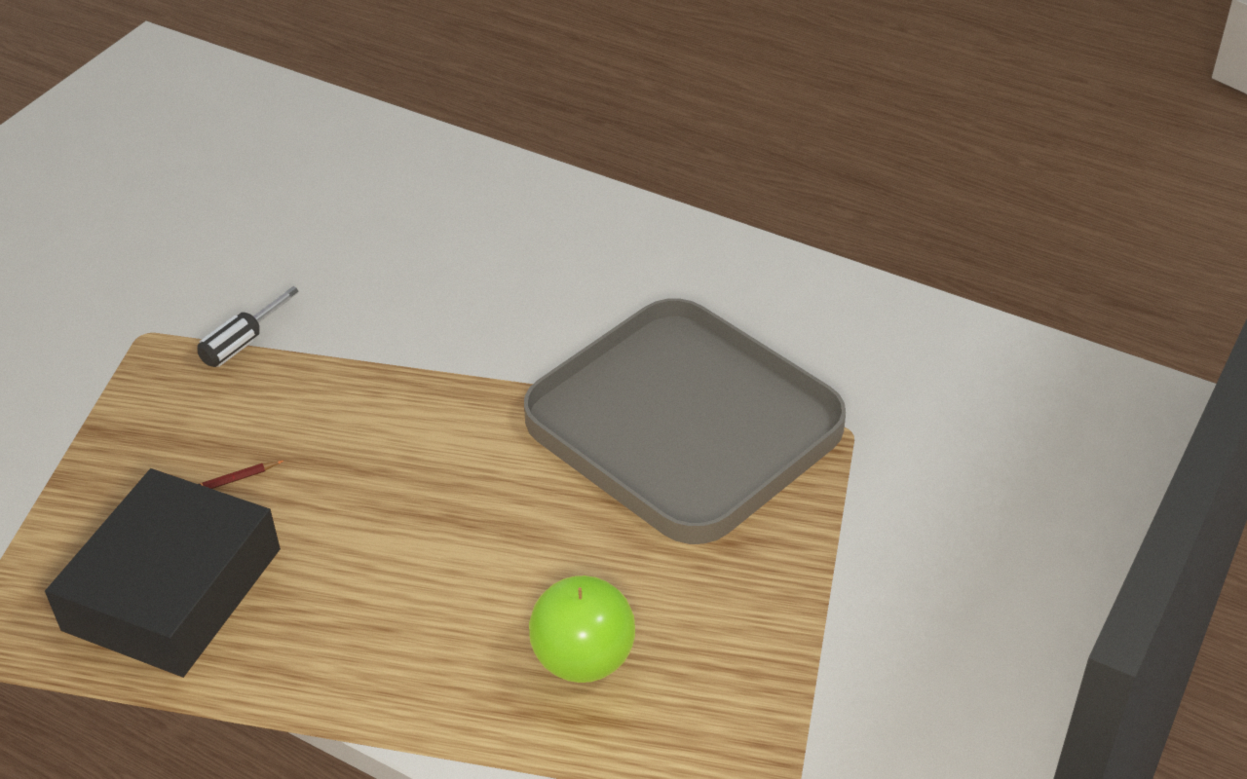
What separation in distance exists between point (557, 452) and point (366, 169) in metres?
0.430

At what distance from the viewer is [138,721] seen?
1.973 metres

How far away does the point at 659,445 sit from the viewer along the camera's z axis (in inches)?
53.38

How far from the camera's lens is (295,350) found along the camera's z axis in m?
1.449

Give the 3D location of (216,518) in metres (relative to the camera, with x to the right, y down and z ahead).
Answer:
(-0.300, 0.095, 1.249)

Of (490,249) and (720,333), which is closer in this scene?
(720,333)

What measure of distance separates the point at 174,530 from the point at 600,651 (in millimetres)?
334

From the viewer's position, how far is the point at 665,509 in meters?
1.307

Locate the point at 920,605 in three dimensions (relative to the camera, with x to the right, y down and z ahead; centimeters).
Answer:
(21.8, 15.8, 124.0)

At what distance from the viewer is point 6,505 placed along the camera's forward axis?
1.327 meters

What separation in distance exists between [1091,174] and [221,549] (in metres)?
1.839

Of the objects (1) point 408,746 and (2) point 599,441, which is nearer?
(1) point 408,746

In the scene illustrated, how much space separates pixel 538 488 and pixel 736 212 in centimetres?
136.6

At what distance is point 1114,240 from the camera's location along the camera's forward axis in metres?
2.563

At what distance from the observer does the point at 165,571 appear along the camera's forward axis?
47.80 inches

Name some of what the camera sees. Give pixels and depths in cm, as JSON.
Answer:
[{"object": "screwdriver", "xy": [237, 332], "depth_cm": 143.3}]

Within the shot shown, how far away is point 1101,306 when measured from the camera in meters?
2.456

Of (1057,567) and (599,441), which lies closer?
(1057,567)
